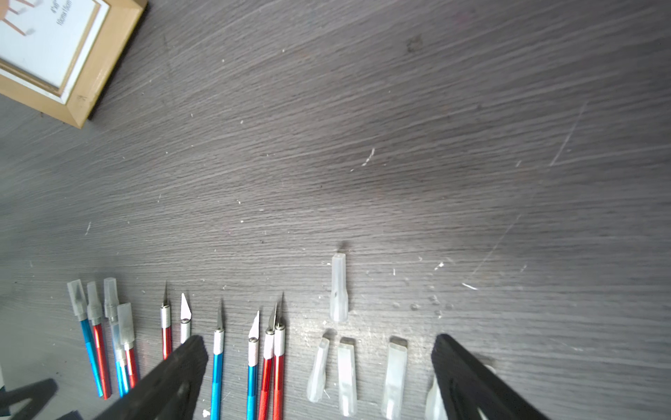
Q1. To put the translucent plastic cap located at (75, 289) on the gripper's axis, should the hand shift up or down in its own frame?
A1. Down.

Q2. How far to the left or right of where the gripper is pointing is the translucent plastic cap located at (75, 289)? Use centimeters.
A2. 32 centimeters left.

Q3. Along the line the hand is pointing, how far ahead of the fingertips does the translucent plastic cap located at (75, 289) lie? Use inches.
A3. 6 inches.

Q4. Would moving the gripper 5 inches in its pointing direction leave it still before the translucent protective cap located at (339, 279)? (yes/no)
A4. No.

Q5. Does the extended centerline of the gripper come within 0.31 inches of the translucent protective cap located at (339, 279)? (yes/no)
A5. No.

